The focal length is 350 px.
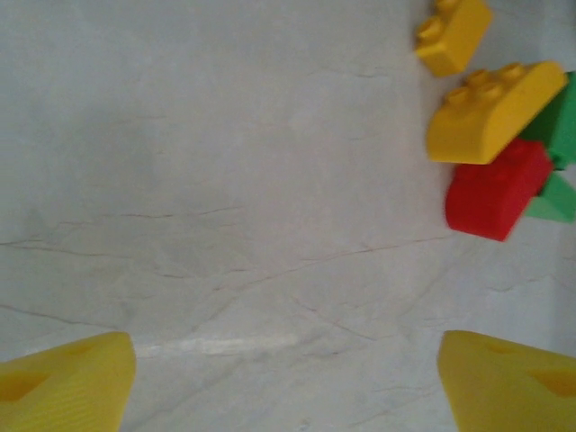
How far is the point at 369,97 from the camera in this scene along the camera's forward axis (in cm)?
15.6

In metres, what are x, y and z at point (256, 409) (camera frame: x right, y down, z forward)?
(-0.012, 0.088, 0.161)

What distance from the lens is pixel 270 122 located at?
139mm

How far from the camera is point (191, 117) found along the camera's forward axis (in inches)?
4.93

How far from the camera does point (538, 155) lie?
167mm

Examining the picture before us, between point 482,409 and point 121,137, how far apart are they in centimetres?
12.5

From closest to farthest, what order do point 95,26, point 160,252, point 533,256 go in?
point 95,26
point 160,252
point 533,256

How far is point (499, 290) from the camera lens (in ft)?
0.747

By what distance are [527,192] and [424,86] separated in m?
0.071

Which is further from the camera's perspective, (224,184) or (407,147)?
(407,147)

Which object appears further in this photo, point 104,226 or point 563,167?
point 563,167

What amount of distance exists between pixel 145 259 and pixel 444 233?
0.505ft

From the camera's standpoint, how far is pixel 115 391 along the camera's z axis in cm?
8.5

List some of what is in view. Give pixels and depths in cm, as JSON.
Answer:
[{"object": "larger yellow brick", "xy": [492, 107], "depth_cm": 14.8}, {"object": "small yellow brick", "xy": [453, 34], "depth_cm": 15.1}, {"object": "red wedge", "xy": [494, 189], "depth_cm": 16.7}]

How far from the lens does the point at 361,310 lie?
0.583 feet

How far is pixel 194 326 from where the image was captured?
0.461 ft

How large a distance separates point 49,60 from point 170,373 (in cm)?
11.8

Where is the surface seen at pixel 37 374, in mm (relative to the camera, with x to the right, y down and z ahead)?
(-49, 31, 70)
